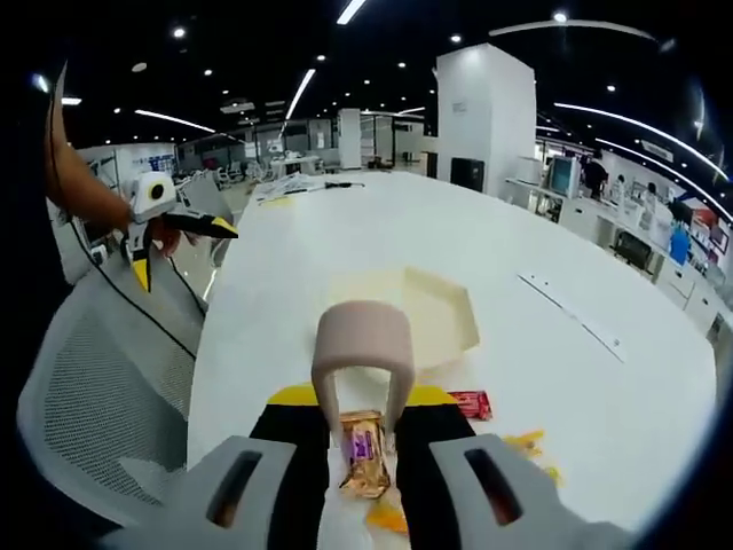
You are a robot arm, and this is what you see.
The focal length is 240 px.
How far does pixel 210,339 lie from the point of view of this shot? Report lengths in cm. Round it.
Around 29 centimetres.
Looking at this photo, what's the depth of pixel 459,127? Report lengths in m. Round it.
I'd estimate 2.58 metres.
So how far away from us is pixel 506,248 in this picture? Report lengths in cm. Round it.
I'd say 55 centimetres.
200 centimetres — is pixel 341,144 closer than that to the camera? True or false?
False
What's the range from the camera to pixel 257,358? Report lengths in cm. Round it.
About 27 centimetres from the camera.
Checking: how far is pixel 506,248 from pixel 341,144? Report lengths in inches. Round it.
Best guess: 256 inches.
